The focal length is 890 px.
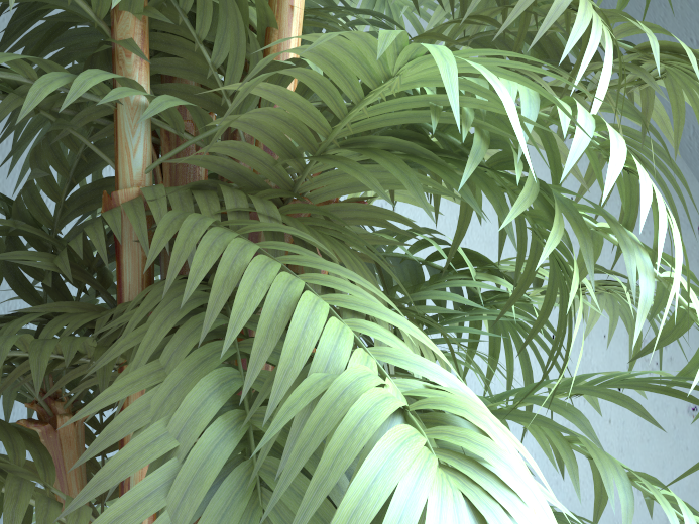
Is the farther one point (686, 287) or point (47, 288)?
point (47, 288)

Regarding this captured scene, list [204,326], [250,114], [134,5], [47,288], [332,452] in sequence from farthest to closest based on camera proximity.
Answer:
[47,288] > [134,5] > [250,114] > [204,326] > [332,452]

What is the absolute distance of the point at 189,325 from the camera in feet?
1.42

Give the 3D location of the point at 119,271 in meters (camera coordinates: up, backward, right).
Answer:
(-0.01, -0.57, -0.15)

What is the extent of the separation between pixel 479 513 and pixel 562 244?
0.24 meters

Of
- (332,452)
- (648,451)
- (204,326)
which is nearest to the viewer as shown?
(332,452)

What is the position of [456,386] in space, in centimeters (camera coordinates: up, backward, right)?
(-6, -40, 5)

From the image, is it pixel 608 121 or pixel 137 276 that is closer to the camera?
pixel 137 276

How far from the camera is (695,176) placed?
184 cm

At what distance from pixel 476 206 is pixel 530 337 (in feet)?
0.49

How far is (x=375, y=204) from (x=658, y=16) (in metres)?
0.63

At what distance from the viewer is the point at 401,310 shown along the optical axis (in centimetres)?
59

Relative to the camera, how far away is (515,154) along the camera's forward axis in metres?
0.48

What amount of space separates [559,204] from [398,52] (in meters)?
0.15

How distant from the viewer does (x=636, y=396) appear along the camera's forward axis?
1798 millimetres

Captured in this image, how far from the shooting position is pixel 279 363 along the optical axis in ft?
1.24

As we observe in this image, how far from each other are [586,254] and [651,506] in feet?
0.96

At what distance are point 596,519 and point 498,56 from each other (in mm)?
376

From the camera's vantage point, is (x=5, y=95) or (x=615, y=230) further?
(x=5, y=95)

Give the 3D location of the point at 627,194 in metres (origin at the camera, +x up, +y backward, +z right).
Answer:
(0.04, -0.53, 0.17)

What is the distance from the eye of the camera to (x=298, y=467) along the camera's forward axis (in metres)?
0.33

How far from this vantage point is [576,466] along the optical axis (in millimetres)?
605

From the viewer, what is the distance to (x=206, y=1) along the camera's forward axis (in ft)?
1.88
